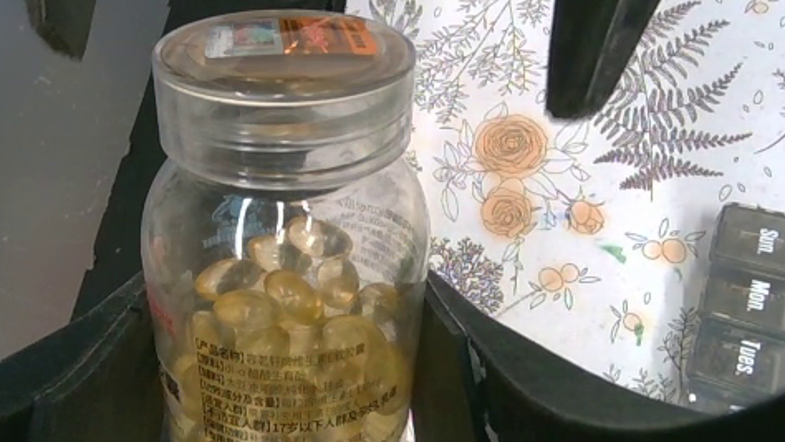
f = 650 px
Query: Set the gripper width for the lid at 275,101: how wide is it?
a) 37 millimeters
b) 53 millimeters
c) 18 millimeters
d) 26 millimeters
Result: a)
